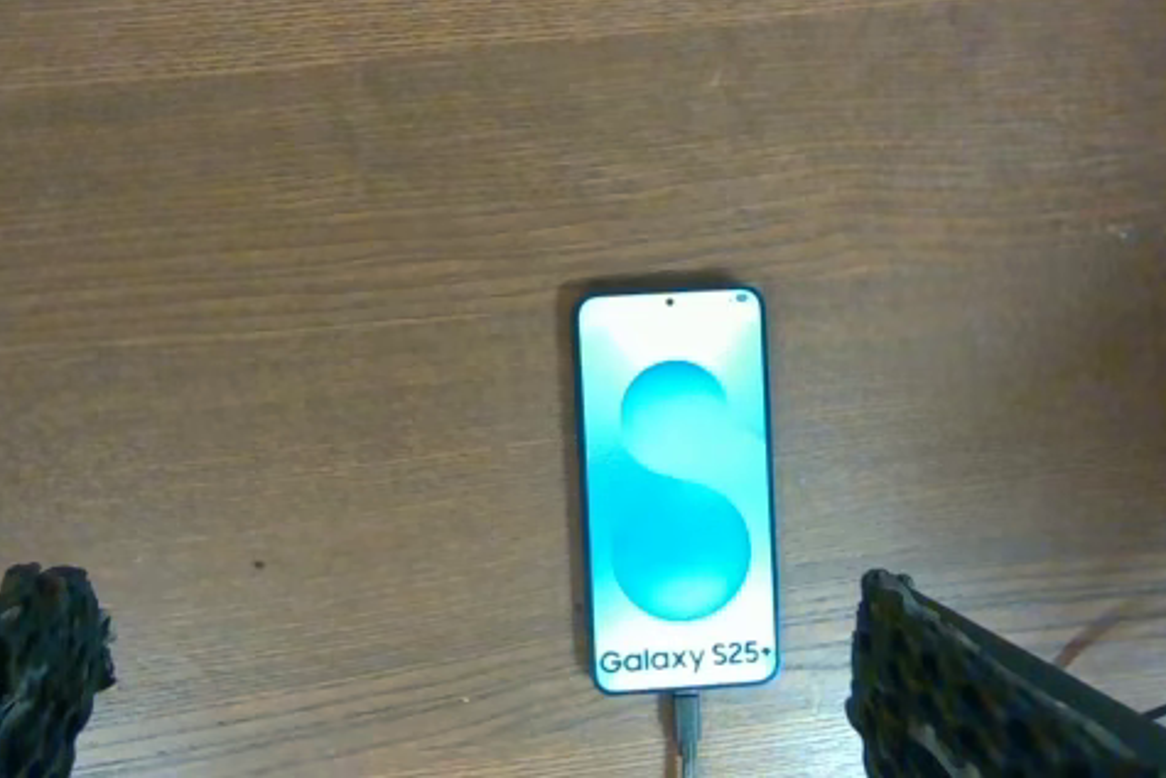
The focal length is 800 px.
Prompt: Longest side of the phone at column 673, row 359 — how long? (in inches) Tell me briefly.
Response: I'd say 6.1 inches.

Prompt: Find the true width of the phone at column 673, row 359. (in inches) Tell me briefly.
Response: 2.9 inches wide.

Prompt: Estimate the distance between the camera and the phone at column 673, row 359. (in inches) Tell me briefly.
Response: Approximately 12.3 inches.

